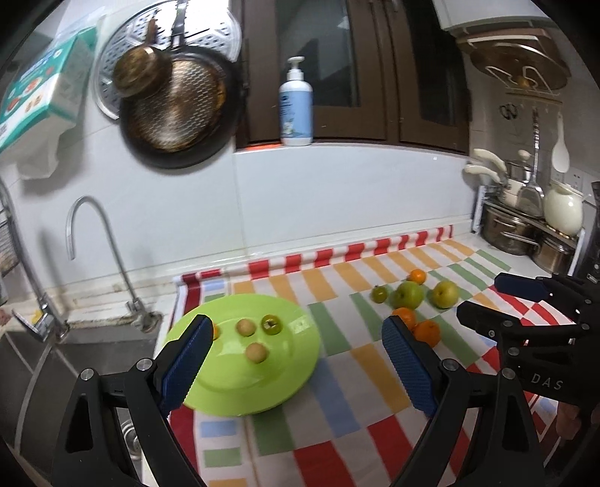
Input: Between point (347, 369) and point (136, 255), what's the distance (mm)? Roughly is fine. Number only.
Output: 435
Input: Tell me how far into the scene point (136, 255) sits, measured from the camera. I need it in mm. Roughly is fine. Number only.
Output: 387
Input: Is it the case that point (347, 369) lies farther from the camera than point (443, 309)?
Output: No
